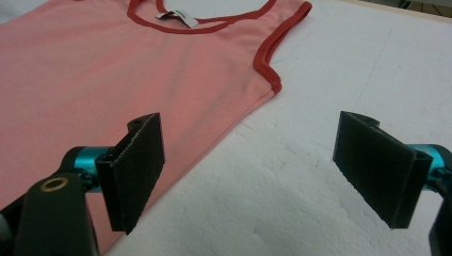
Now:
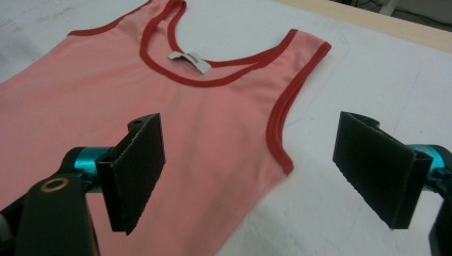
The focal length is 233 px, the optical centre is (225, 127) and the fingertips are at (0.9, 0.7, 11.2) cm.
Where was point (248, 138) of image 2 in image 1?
[236, 68]
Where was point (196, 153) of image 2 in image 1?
[183, 79]
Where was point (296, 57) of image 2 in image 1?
[279, 16]
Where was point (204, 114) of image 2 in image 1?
[191, 52]
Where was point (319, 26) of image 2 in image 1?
out of view
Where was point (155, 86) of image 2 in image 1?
[141, 36]
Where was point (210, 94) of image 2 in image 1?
[197, 39]
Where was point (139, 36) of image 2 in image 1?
[127, 2]
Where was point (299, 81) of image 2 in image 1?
[283, 29]
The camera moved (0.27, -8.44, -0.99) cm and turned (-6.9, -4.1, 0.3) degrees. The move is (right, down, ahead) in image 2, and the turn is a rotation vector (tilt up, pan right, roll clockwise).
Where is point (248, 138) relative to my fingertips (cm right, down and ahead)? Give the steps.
Same point in image 1: (236, 68)
Lens distortion: small
Without the rotation = (236, 68) rotated by (6.9, 4.1, -0.3) degrees = (253, 36)
Shift in y = 36 - 138 = -102 px
Pixels from centre = 36 - 127 = -91 px
Depth = (focal length × move down - pixels from centre × move ahead) / shift = (233 × (-8.44) - (-91) × (-0.99)) / (-102) = (-1966.52 - 90.09) / (-102) = -2056.61 / (-102) = 20.2 cm
Right of the camera = (x - centre x) × depth / focal length = (248 - 225) × 20.2 / 233 = 2.0 cm
Down from the camera = (y - centre y) × depth / focal length = (138 - 127) × 20.2 / 233 = 1.0 cm
From the fingertips = (right, down, depth) - fingertips = (2.0, 1.0, 20.2) - (0.9, 0.7, 11.2) = (1.1, 0.3, 9.0) cm
Between the fingers? no
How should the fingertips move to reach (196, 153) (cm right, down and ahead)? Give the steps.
Same point in image 1: (183, 79)
Lens distortion: small
Without the rotation = (183, 79) rotated by (6.9, 4.1, -0.3) degrees = (199, 50)
Shift in y = 50 - 153 = -103 px
Pixels from centre = 50 - 127 = -77 px
Depth = (focal length × move down - pixels from centre × move ahead) / shift = (233 × (-8.44) - (-77) × (-0.99)) / (-103) = (-1966.52 - 76.23) / (-103) = -2042.75 / (-103) = 19.8 cm
Right of the camera = (x - centre x) × depth / focal length = (196 - 225) × 19.8 / 233 = -2.5 cm
Down from the camera = (y - centre y) × depth / focal length = (153 - 127) × 19.8 / 233 = 2.2 cm
From the fingertips = (right, down, depth) - fingertips = (-2.5, 2.2, 19.8) - (0.9, 0.7, 11.2) = (-3.4, 1.5, 8.6) cm
Between the fingers? no
